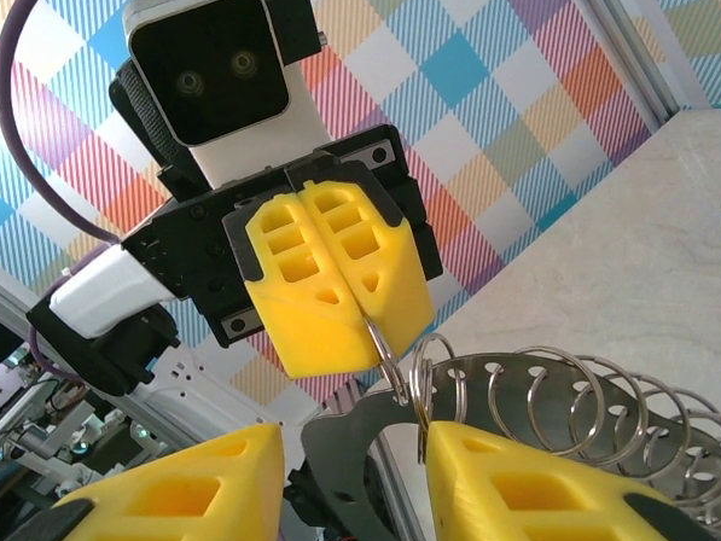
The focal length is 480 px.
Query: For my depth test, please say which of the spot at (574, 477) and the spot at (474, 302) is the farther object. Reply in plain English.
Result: Given the spot at (574, 477) and the spot at (474, 302), the farther one from the lens is the spot at (474, 302).
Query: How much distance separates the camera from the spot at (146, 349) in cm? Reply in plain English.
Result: As far as I can tell, the spot at (146, 349) is 47.7 cm from the camera.
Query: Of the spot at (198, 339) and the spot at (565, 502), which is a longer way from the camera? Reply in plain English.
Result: Of the spot at (198, 339) and the spot at (565, 502), the one sitting further away is the spot at (198, 339).
